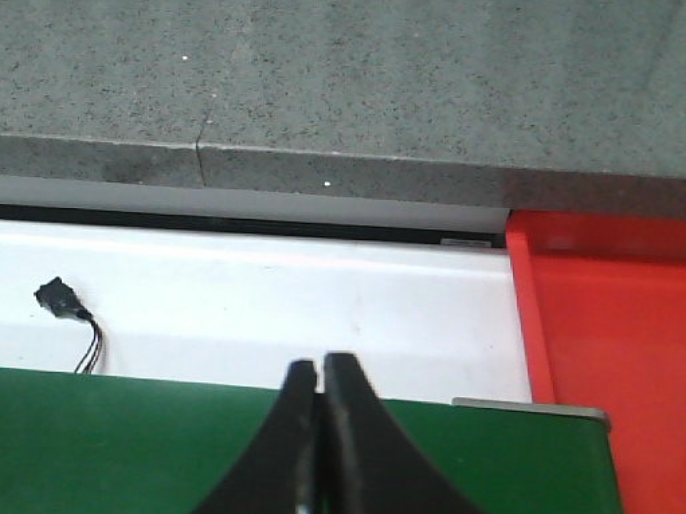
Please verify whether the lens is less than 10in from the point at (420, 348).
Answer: No.
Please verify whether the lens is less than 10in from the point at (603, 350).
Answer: No.
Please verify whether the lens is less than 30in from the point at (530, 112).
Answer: Yes.
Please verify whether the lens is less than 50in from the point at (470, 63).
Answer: Yes.
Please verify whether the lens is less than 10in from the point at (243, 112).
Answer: No.
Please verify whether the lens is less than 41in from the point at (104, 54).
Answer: Yes.
